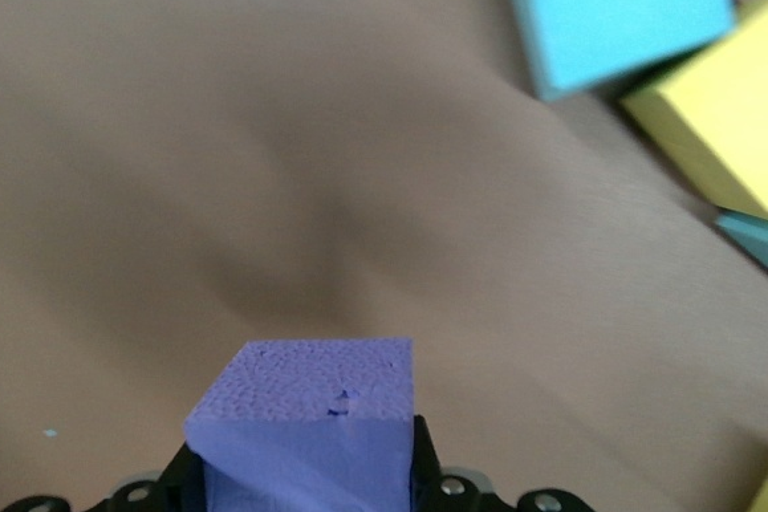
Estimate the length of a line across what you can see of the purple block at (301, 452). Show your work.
Physical span: about 5.5 cm
Endpoints: (195, 452), (410, 452)
Span in the image = 410 - 195 = 215 px
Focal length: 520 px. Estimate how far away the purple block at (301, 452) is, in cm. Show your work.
Distance = focal length * physical span / span in the image = 520 * 5.5 / 215 = 13.3 cm
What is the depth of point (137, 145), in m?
0.308
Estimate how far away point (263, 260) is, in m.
0.302
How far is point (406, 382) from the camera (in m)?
0.143
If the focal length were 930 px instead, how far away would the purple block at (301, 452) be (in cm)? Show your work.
Distance = focal length * physical span / span in the image = 930 * 5.5 / 215 = 23.8 cm
